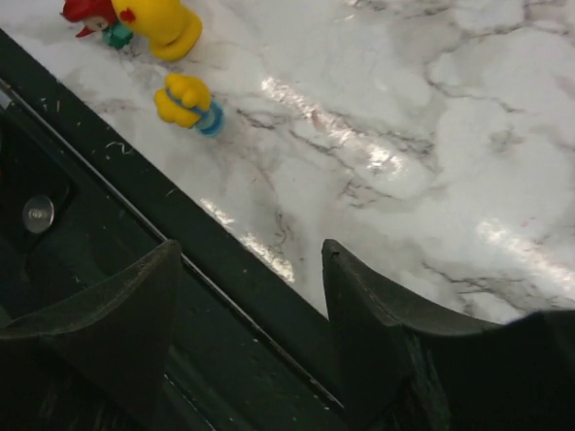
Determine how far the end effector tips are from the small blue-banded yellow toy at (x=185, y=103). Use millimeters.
roughly 105 millimeters
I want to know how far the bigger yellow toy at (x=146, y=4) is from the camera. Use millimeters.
roughly 226 millimeters
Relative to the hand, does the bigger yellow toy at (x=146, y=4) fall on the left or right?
left
